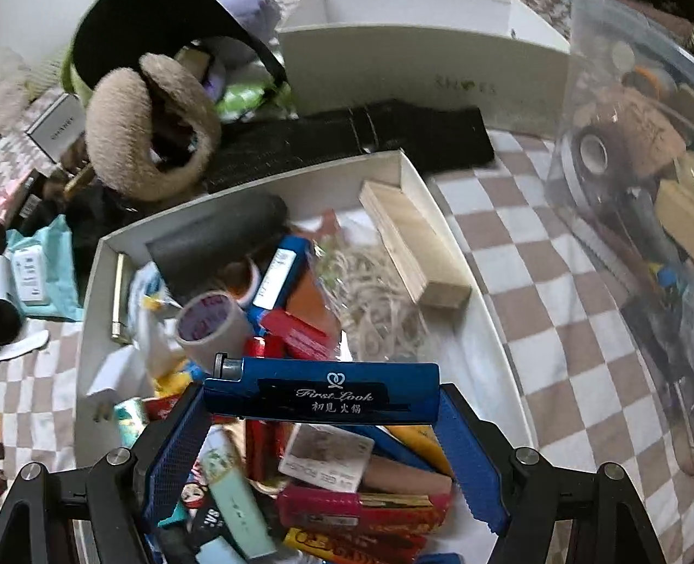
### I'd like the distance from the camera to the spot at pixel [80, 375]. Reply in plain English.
In this image, the depth of the spot at pixel [80, 375] is roughly 17.8 cm.

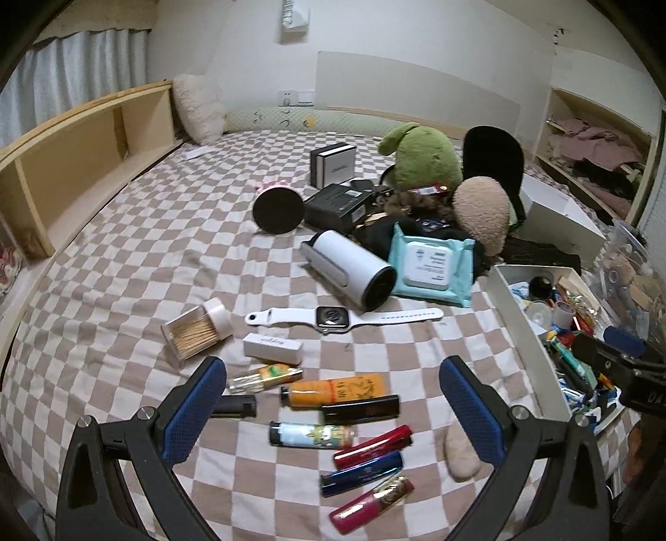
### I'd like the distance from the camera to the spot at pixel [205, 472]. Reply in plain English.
In this image, the depth of the spot at pixel [205, 472] is roughly 16.9 cm.

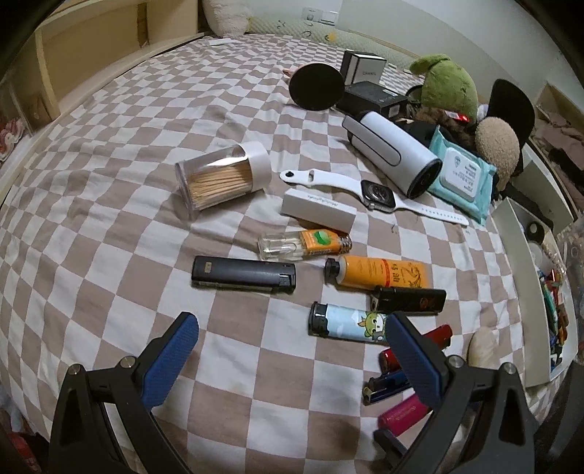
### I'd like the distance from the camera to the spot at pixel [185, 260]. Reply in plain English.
In this image, the depth of the spot at pixel [185, 260] is roughly 16.4 cm.

